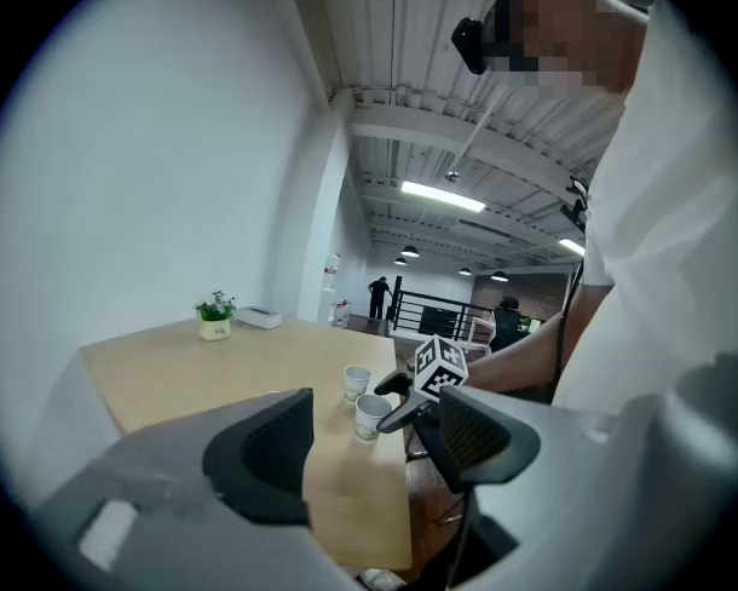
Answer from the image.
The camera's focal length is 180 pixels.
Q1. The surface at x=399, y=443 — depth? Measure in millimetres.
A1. It's about 328 millimetres away.

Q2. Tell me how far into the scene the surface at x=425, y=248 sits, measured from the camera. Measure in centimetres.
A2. Estimated at 448.0 centimetres.

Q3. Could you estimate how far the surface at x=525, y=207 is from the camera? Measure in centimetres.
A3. Around 235.3 centimetres.

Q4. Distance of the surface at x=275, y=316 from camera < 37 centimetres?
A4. no

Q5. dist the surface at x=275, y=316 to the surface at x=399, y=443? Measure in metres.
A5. 0.780 metres or so.

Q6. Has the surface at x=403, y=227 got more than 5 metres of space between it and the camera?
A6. no

